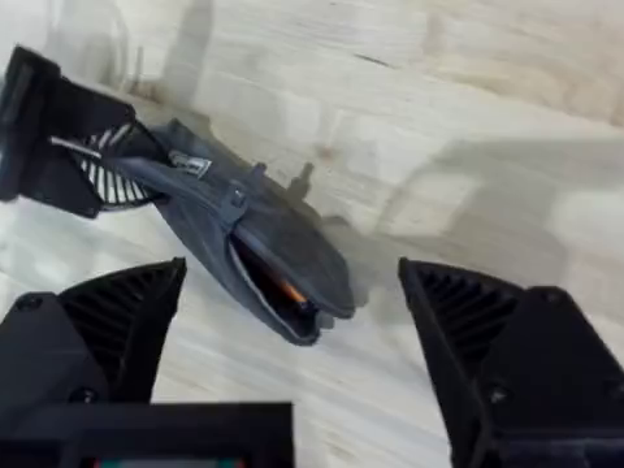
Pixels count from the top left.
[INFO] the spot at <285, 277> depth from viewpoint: 33 centimeters
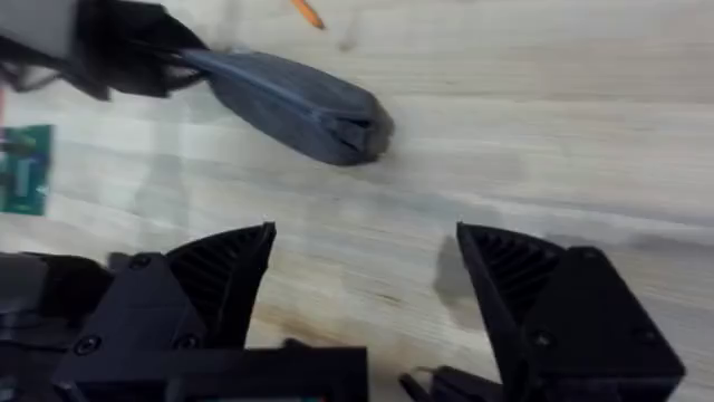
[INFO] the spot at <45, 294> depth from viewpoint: 41 centimeters
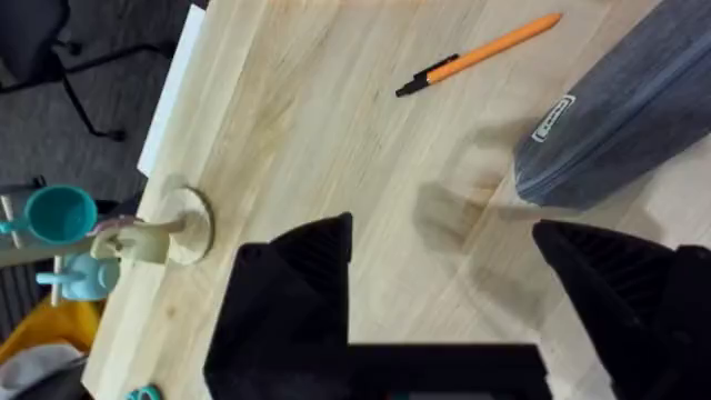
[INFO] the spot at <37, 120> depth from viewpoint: 233 centimeters
